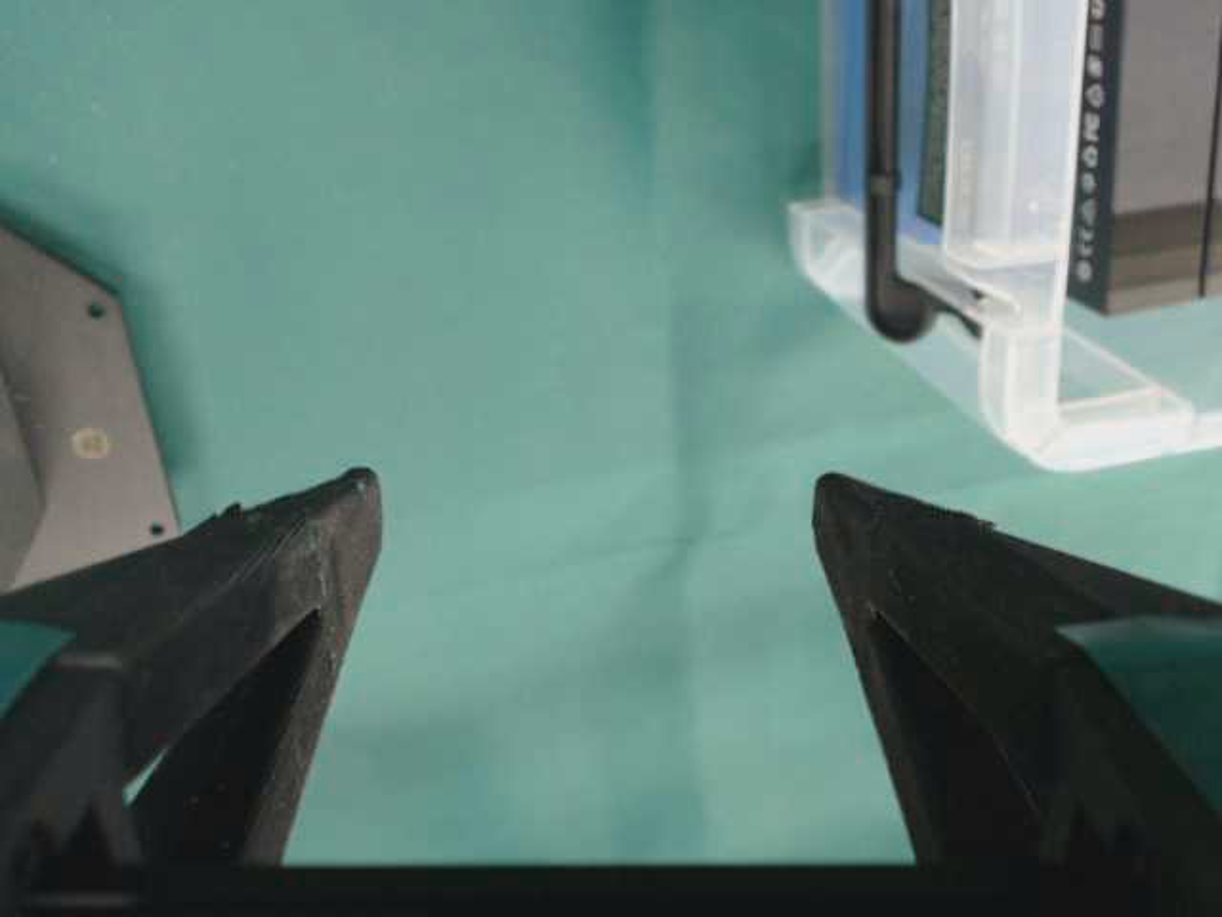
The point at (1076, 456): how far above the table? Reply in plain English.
Relative to the table, the height of the point at (1076, 456) is 0.161 meters.
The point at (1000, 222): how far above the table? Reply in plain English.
Relative to the table, the height of the point at (1000, 222) is 0.158 meters.
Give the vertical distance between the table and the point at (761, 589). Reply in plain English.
The point at (761, 589) is 0.000 meters above the table.
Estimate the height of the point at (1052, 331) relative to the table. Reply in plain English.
Measured up from the table, the point at (1052, 331) is at 0.160 meters.
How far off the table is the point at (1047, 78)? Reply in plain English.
The point at (1047, 78) is 0.158 meters above the table.
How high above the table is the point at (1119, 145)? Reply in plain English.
Relative to the table, the height of the point at (1119, 145) is 0.112 meters.
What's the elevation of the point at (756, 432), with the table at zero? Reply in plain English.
Relative to the table, the height of the point at (756, 432) is 0.000 meters.
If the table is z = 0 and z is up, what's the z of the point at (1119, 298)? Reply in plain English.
The point at (1119, 298) is 0.113 meters above the table.
